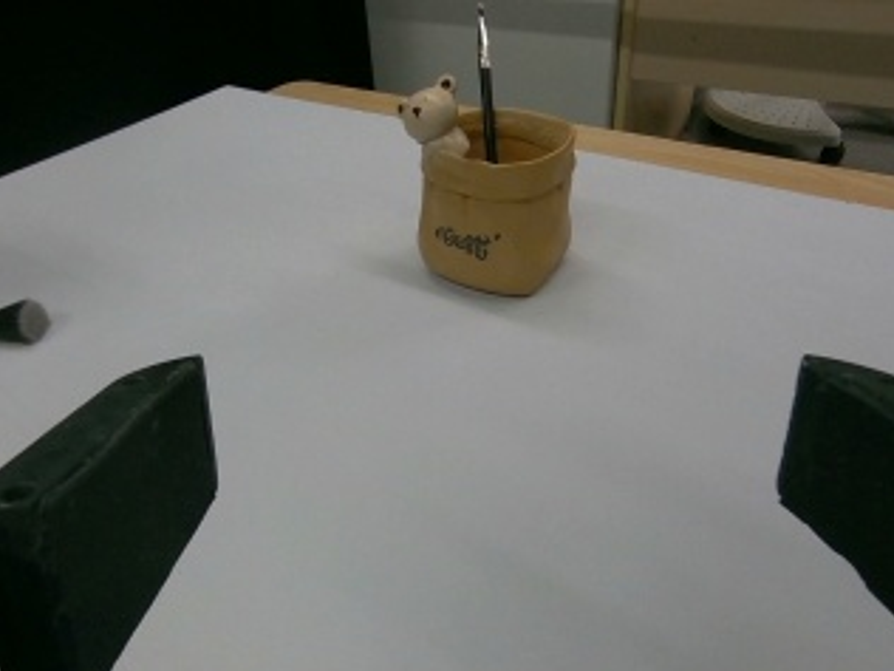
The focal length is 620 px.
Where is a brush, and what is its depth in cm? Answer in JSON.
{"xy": [15, 324], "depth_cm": 32.5}
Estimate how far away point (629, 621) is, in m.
0.19
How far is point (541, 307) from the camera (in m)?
0.32
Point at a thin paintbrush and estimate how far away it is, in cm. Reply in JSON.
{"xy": [485, 49], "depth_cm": 33.6}
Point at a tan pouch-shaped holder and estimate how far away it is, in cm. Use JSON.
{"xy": [493, 236], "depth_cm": 30.6}
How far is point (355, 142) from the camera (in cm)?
52.1
